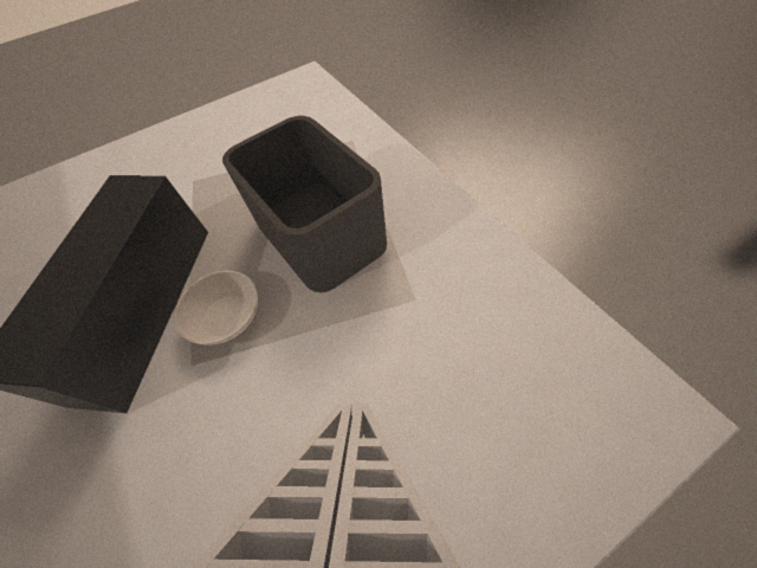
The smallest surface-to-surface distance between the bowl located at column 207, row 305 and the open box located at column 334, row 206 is 4.2 cm.
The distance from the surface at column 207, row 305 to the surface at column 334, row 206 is 18.0 cm.
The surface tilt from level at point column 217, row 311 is 0°.
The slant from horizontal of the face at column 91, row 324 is 90°.
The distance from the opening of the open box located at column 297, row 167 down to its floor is 8.8 cm.
